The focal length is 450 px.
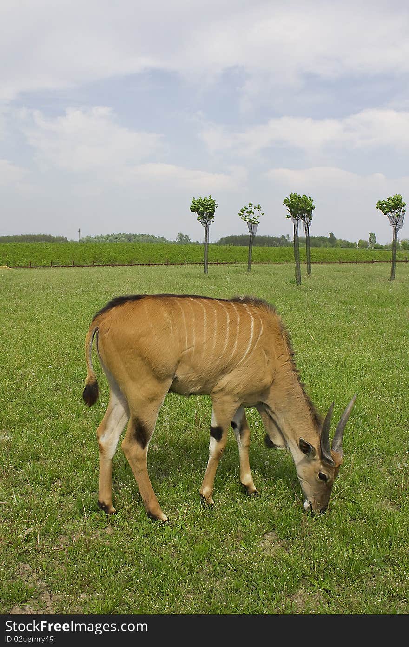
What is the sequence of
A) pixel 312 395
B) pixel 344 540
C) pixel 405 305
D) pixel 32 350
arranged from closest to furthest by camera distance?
pixel 344 540, pixel 312 395, pixel 32 350, pixel 405 305

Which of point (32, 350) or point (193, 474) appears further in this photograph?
point (32, 350)

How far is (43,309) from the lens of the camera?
16.6m

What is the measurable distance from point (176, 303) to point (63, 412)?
11.2 feet

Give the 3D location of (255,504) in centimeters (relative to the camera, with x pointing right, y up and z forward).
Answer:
(62, -220, 551)

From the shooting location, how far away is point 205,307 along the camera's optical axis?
5629mm

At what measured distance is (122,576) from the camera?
14.2 feet

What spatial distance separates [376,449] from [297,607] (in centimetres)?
323

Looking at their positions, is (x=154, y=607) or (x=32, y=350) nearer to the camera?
(x=154, y=607)

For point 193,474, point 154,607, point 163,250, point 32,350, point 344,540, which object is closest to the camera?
point 154,607

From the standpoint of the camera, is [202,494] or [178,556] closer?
[178,556]

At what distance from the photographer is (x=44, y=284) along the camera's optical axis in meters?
25.8

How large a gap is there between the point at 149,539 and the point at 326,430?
223cm

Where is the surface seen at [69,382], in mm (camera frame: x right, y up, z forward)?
(-2733, -1181, 9164)

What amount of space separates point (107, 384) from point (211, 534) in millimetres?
4970

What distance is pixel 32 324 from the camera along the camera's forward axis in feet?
45.5

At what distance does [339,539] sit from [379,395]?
4.22 m

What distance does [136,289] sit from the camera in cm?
2342

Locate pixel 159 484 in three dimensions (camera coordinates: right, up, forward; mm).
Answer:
(-583, -2070, 5848)

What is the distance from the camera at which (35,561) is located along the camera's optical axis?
451cm

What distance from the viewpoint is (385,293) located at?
2139 cm

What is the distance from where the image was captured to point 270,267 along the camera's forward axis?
45688mm

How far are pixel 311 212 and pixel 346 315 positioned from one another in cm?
1884
